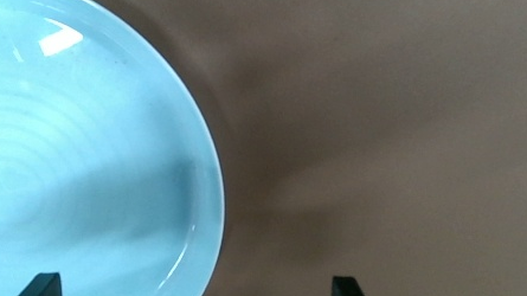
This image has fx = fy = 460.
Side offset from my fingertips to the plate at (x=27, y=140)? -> Estimate: 7.4 cm to the left.
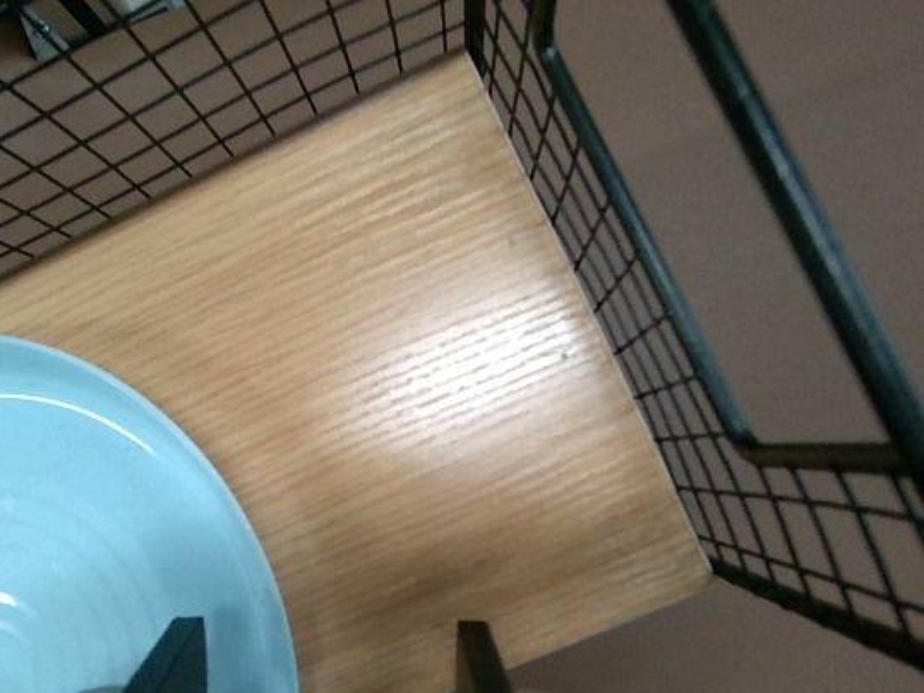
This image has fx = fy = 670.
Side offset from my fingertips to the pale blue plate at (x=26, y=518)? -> Estimate: 8.5 cm to the left.
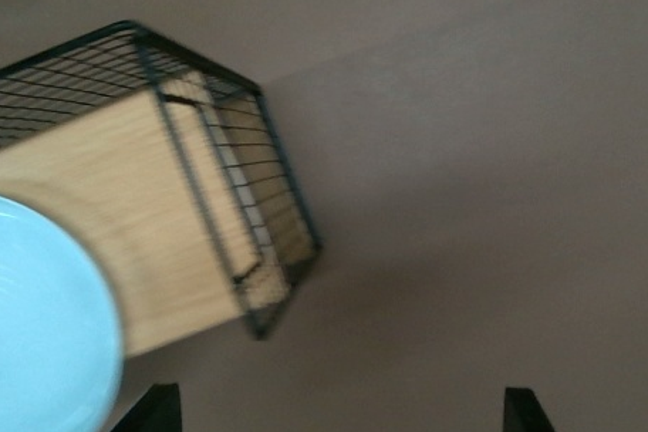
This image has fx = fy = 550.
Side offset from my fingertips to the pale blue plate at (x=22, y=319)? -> Estimate: 21.5 cm to the left.
